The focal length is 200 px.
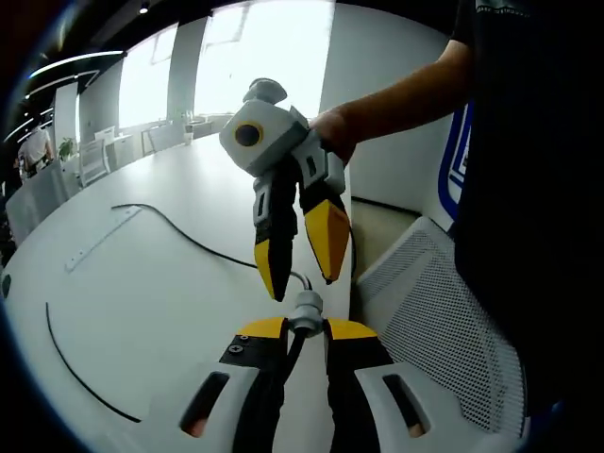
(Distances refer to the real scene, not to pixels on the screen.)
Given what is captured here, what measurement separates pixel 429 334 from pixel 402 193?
94.57 inches

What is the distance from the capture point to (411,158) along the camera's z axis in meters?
1.968

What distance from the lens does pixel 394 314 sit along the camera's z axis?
238 mm

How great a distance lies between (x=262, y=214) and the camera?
17.6 centimetres

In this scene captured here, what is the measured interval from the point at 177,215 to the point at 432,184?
96.61 inches

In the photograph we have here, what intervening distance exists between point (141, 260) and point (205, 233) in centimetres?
15.6

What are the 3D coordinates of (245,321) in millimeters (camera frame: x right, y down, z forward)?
(-84, 128, 249)

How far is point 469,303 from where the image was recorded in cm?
14.7

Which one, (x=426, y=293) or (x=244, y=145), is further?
(x=426, y=293)

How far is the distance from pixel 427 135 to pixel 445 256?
2.231m

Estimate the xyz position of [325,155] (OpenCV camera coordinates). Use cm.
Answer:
(1.5, -6.0, 15.3)

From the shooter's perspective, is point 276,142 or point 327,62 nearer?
point 276,142

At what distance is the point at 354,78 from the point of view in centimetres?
174.4

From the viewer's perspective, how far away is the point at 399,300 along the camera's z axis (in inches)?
9.57

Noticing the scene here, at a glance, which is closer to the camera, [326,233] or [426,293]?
[326,233]

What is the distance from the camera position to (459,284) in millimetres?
169

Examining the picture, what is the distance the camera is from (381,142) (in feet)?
6.564
